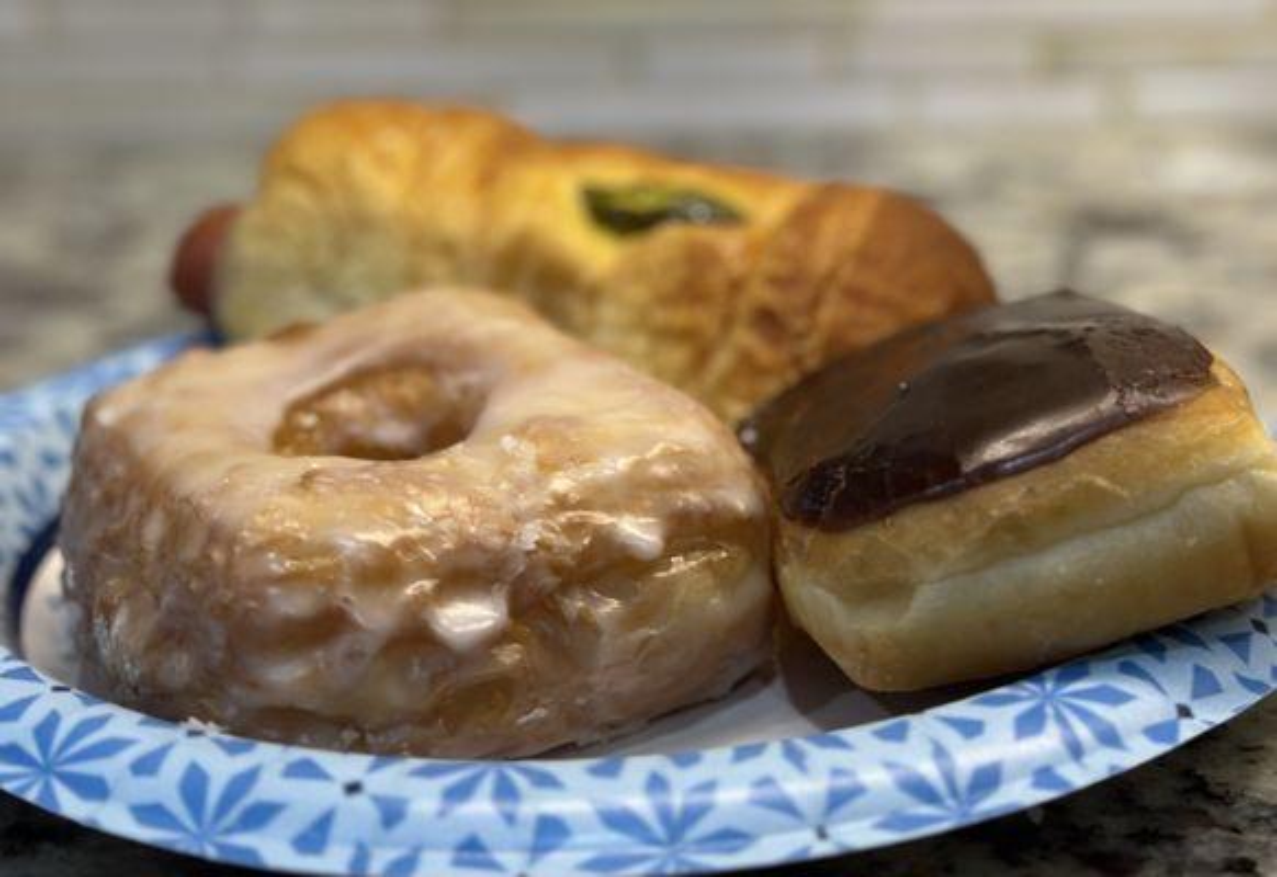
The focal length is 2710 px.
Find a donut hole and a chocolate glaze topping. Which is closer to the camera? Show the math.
Donut hole: pixel (378, 417), depth ≈ 37.0 cm
Chocolate glaze topping: pixel (968, 406), depth ≈ 33.3 cm
Comparison: 33.3 < 37.0
Closer: chocolate glaze topping
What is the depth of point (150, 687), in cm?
33.7
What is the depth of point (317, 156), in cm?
46.5
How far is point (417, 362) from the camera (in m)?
0.37
